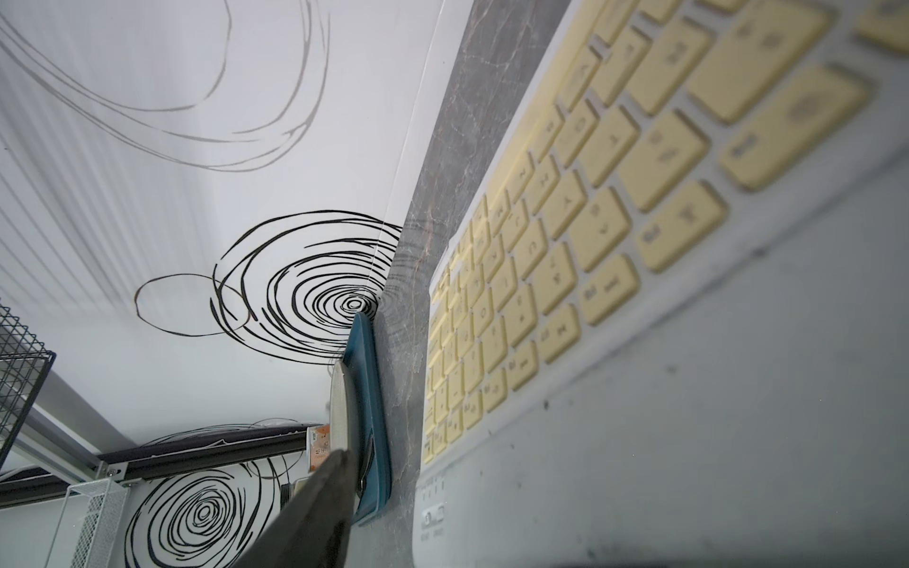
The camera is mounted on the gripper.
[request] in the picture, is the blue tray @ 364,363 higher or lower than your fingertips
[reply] higher
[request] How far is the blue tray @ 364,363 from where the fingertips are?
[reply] 33.6 centimeters
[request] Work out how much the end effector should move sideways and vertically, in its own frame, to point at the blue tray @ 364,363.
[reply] left 10.7 centimeters and down 18.2 centimeters
